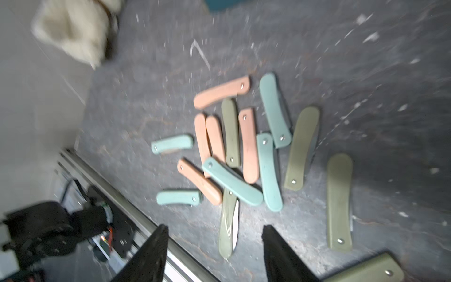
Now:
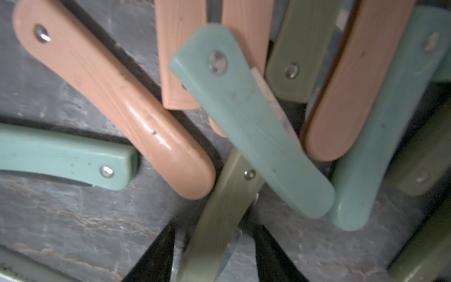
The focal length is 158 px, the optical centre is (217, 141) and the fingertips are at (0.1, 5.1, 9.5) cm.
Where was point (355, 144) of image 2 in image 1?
[260, 174]
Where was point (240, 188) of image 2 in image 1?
[229, 198]
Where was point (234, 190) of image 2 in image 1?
[227, 199]
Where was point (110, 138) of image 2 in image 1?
[194, 190]
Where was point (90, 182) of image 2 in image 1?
[189, 203]
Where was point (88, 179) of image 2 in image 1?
[189, 202]
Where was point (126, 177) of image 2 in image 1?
[198, 200]
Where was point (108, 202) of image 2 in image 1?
[195, 213]
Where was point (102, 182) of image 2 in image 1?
[192, 203]
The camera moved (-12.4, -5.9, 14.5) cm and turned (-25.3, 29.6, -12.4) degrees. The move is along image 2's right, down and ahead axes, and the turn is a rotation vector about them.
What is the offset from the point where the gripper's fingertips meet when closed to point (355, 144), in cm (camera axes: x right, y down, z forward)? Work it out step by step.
Match in image 1: (260, 174)
Lens distortion: small
Without the rotation = (260, 174) rotated by (25.3, -29.6, 12.4) degrees = (175, 101)
Shift in x = 175 - 355 = -180 px
Pixels from centre = 175 - 217 = -42 px
Depth = (focal length * move right - pixels from centre * move ahead) / shift = (158 * (-12.4) - (-42) * 14.5) / (-180) = (-1959.2 - (-609)) / (-180) = -1350.2 / (-180) = 7.5 cm
Right of the camera = (x - centre x) * depth / focal length = (355 - 217) * 7.5 / 158 = 6.6 cm
Down from the camera = (y - centre y) * depth / focal length = (144 - 141) * 7.5 / 158 = 0.1 cm
Offset = (right, down, depth) - fingertips = (6.6, 0.1, 7.5) - (0.1, 5.1, 9.5) = (6.5, -5.0, -2.0) cm
Is that point where the fingertips would close? no
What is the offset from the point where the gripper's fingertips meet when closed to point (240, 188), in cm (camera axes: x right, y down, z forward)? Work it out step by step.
Match in image 1: (229, 198)
Lens distortion: small
Without the rotation = (229, 198) rotated by (25.3, -29.6, 12.4) degrees = (138, 119)
Shift in x = 138 - 240 = -102 px
Pixels from centre = 138 - 217 = -79 px
Depth = (focal length * move right - pixels from centre * move ahead) / shift = (158 * (-12.4) - (-79) * 14.5) / (-102) = (-1959.2 - (-1145.5)) / (-102) = -813.7 / (-102) = 8.0 cm
Right of the camera ≈ 1.2 cm
Down from the camera ≈ 2.2 cm
Offset = (right, down, depth) - fingertips = (1.2, 2.2, 8.0) - (0.1, 5.1, 9.5) = (1.1, -2.9, -1.5) cm
Is that point where the fingertips would close? no
